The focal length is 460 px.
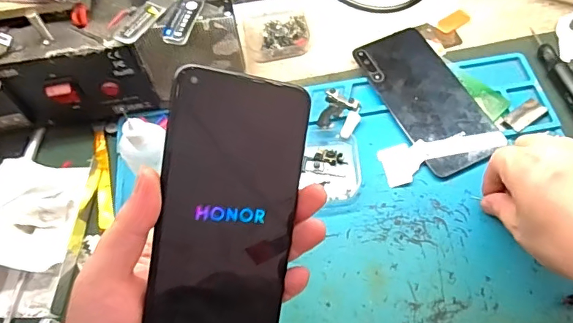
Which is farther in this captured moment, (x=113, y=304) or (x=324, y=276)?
(x=324, y=276)

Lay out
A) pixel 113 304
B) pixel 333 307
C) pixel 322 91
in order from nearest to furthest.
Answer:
pixel 113 304 → pixel 333 307 → pixel 322 91

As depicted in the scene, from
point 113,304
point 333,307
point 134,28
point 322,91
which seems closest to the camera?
point 113,304

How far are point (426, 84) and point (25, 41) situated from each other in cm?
33.0

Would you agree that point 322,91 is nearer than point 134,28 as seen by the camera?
No

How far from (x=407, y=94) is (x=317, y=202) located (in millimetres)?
191

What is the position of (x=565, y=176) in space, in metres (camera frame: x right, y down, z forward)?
(0.162, 0.008, 0.254)

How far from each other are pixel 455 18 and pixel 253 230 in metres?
0.340

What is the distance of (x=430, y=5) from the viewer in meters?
0.475

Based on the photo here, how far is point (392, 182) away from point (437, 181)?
3.7 centimetres

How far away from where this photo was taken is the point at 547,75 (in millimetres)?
406

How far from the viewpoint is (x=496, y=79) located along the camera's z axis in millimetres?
412

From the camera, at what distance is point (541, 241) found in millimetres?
256

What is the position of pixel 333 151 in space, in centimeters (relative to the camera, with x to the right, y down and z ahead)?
(4.1, -0.8, 39.0)

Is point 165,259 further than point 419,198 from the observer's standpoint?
No

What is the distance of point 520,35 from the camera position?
1.463 feet

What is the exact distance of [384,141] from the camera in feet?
1.280

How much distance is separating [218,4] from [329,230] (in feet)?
0.665

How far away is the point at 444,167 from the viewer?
37.0 centimetres

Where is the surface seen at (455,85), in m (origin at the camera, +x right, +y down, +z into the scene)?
(0.154, -0.069, 0.410)

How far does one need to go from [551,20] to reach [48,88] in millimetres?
472

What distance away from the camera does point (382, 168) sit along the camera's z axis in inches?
14.91

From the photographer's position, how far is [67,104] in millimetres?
413
